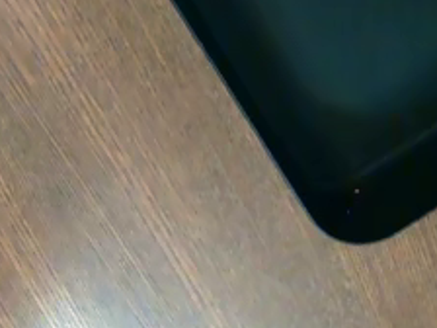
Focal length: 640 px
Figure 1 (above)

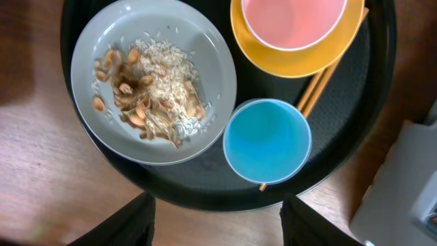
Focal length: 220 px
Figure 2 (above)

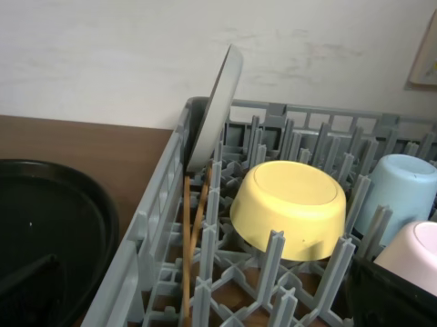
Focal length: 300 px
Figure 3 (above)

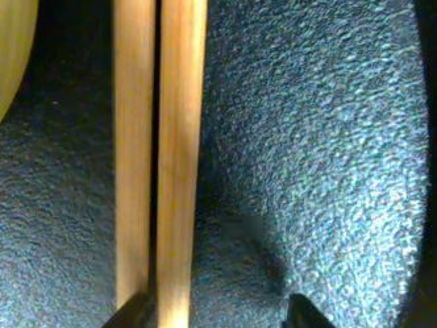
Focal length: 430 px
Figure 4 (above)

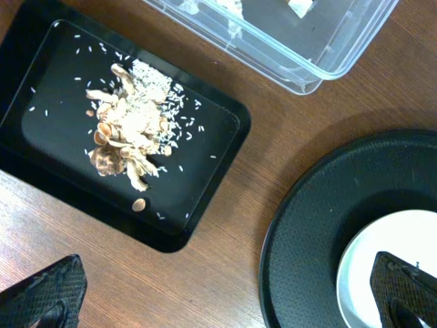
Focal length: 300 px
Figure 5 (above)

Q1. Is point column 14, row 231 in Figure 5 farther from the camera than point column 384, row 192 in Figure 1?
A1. yes

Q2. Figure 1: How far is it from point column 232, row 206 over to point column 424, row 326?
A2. approximately 4.7 inches

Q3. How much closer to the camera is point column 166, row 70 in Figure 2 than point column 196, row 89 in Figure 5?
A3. 4.2 inches

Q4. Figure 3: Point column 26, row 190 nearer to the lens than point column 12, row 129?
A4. yes

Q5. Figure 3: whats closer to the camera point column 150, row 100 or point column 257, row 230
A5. point column 257, row 230

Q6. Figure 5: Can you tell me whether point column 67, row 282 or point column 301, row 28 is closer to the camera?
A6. point column 67, row 282

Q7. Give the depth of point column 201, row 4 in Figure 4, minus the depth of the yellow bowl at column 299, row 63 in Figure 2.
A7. -5.7 inches

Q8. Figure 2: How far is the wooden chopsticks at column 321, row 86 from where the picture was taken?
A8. approximately 10.1 inches

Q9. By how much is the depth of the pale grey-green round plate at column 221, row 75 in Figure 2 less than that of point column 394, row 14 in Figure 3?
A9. 10.8 inches

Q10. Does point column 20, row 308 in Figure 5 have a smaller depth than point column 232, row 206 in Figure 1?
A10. yes

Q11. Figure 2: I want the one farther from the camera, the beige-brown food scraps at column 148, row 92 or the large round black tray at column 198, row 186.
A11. the large round black tray

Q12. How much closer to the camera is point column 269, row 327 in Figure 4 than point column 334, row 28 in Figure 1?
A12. 6.3 inches

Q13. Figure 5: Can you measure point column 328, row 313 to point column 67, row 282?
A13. approximately 15.0 inches

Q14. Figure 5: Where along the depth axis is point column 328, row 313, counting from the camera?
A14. approximately 14.9 inches

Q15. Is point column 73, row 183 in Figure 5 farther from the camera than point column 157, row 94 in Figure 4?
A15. yes

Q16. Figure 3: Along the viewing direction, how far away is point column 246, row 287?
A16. approximately 11.0 inches

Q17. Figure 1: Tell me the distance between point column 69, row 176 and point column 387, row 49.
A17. approximately 5.7 inches

